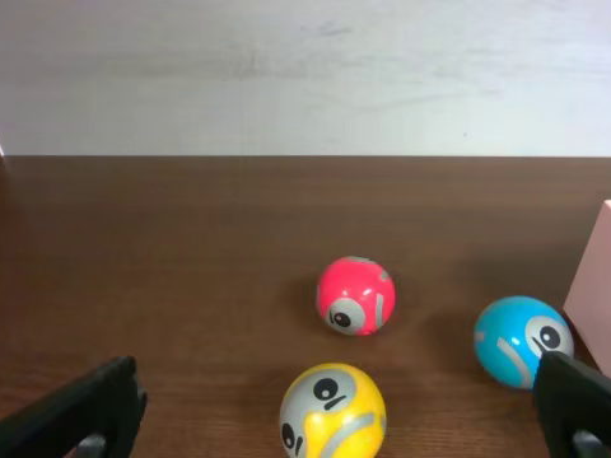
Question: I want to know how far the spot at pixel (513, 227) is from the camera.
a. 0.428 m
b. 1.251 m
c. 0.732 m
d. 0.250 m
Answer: a

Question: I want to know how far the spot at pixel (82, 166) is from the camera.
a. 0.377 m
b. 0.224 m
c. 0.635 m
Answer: c

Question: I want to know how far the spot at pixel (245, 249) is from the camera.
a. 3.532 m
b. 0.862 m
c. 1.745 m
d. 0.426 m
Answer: d

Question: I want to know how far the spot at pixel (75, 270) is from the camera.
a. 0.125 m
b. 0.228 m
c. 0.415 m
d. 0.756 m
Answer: c

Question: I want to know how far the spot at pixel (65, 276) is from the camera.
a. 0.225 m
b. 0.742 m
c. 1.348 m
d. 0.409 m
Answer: d

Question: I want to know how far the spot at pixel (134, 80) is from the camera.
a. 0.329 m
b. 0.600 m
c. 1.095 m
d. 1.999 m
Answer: b

